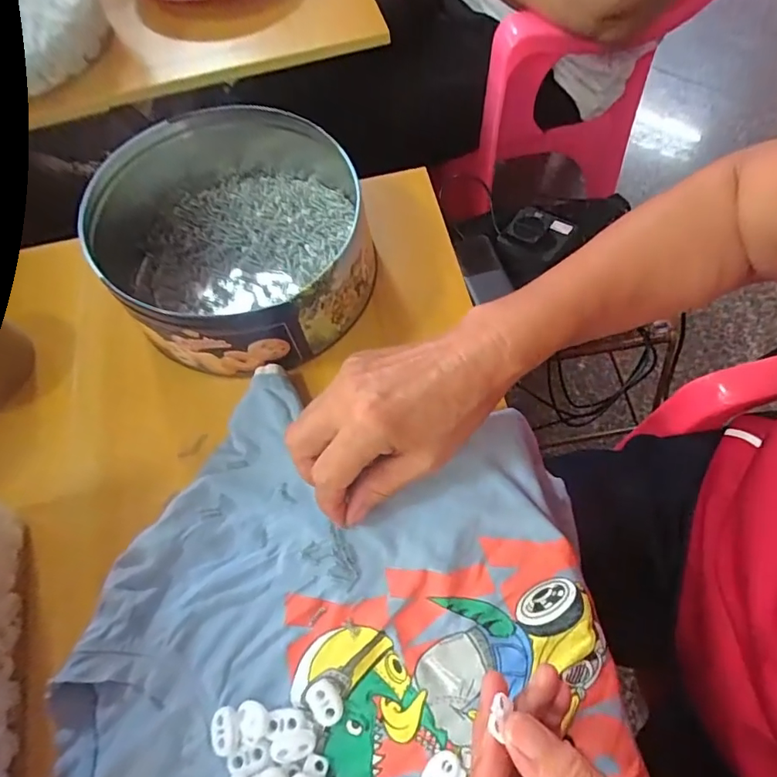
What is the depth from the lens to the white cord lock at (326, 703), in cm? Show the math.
Edges: (314, 682), (335, 724)
Real size parallel to the image plane ~ 2.5 cm
Size in the image = sqrt((335 - 314)**2 + (724 - 682)**2) = 47 px
Focal length ~ 500 px
Distance from the camera = focal length * real size / size in the image = 500 * 2.5 / 47 = 26.6 cm
